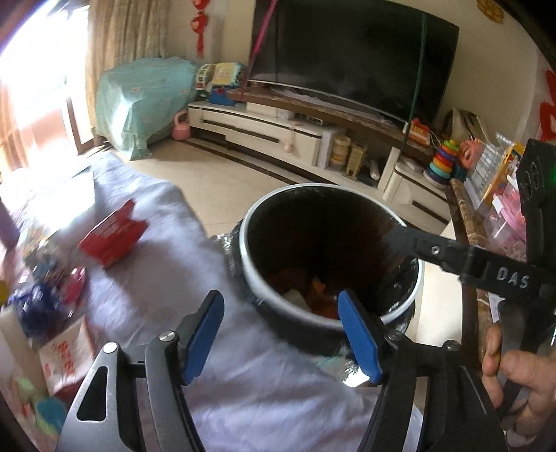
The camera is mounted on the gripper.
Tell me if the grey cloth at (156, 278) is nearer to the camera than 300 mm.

Yes.

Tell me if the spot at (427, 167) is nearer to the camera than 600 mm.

No.

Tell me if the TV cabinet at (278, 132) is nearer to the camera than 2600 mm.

Yes.

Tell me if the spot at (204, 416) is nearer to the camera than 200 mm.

Yes.

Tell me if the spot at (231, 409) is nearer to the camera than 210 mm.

Yes.

